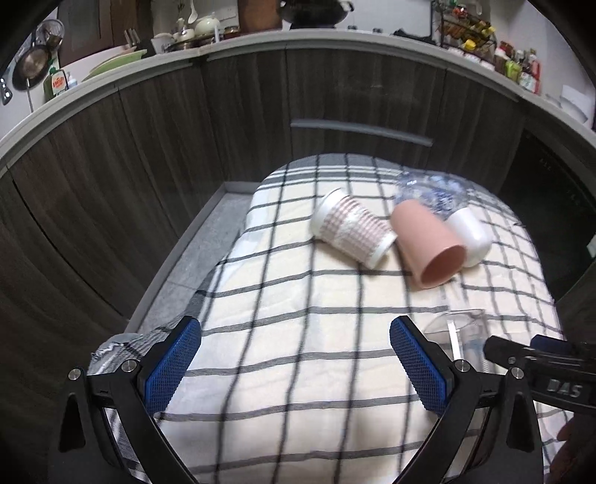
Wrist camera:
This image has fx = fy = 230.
> Between the claim that the patterned paper cup at pixel (340, 220) is further left than the white cup at pixel (476, 239) and the claim that the white cup at pixel (476, 239) is further left than the patterned paper cup at pixel (340, 220), which is mistaken, the first claim or the second claim?
The second claim
> If this photo were mirrored by mistake, on which side of the patterned paper cup at pixel (340, 220) would the white cup at pixel (476, 239) appear, right or left?
Left
